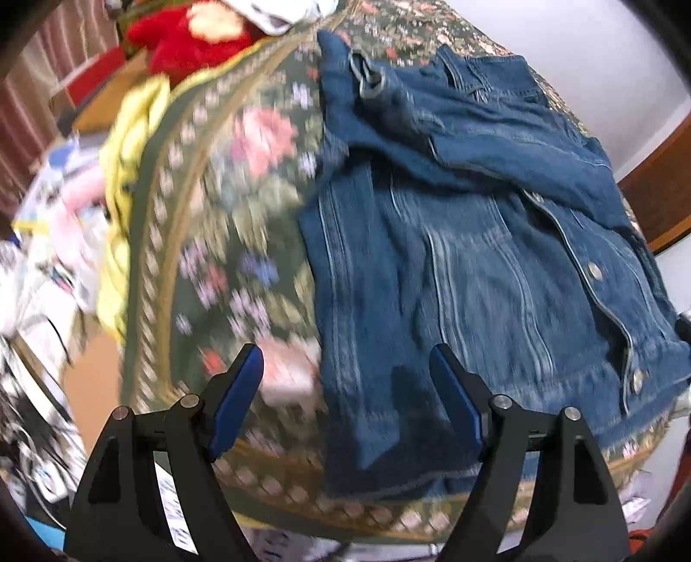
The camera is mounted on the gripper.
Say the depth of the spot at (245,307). 16.6 cm
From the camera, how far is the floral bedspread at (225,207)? 15.0 cm
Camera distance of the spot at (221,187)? 14.8 cm
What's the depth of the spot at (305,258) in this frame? 17.0 cm
